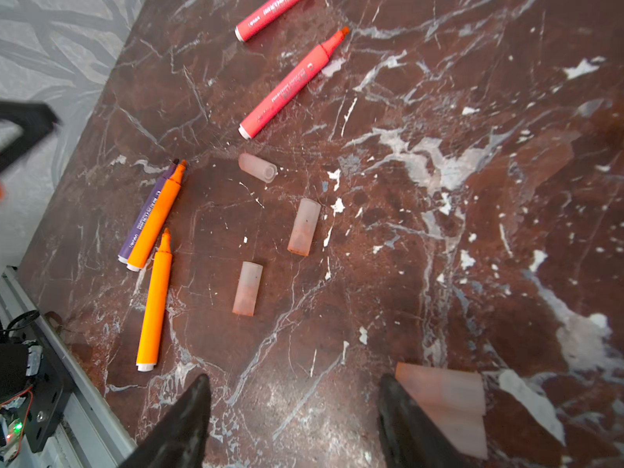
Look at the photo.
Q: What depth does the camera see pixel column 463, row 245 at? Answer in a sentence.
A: Seen from the camera, pixel column 463, row 245 lies at a depth of 0.149 m.
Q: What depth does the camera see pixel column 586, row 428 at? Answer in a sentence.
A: Seen from the camera, pixel column 586, row 428 lies at a depth of 0.112 m.
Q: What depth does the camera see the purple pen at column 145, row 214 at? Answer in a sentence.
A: Seen from the camera, the purple pen at column 145, row 214 lies at a depth of 0.275 m.
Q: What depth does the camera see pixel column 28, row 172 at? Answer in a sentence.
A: Seen from the camera, pixel column 28, row 172 lies at a depth of 0.479 m.
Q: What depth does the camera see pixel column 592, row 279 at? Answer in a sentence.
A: Seen from the camera, pixel column 592, row 279 lies at a depth of 0.124 m.
